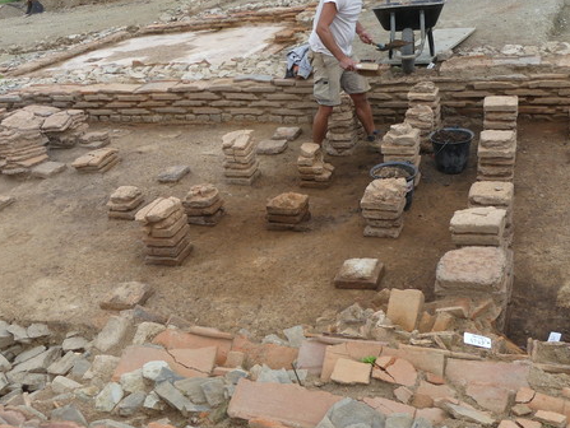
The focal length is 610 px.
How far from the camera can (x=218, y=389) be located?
3045 millimetres

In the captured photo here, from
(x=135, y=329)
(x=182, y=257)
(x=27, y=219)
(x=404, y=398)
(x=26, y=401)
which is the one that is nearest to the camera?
(x=404, y=398)

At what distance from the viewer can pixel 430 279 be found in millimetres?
4380

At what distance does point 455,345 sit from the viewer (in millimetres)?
3316

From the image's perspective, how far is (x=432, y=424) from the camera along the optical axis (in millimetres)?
2558

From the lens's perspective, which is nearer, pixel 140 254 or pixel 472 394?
pixel 472 394

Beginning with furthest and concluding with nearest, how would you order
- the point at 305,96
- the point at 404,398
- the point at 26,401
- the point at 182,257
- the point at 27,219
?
the point at 305,96
the point at 27,219
the point at 182,257
the point at 26,401
the point at 404,398

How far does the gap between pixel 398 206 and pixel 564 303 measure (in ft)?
4.56

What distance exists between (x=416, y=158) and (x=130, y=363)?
3.25 m

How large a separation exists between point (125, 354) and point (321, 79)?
3469mm

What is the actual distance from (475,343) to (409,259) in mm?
1395

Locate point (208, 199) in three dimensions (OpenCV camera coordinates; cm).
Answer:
(-69, -13, 547)

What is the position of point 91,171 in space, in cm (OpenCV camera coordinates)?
(-225, -49, 704)

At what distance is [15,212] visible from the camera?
6372 mm

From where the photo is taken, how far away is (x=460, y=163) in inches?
227

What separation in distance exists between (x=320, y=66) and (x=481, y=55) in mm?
2020

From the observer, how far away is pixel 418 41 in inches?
303

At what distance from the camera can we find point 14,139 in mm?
7178

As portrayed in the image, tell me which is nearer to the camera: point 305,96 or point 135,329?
point 135,329

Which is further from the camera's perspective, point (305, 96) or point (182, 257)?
point (305, 96)

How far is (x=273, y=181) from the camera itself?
20.5 ft

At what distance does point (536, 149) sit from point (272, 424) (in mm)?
4382

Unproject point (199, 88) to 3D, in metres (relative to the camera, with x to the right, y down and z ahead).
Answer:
(-1.09, -1.60, 7.79)
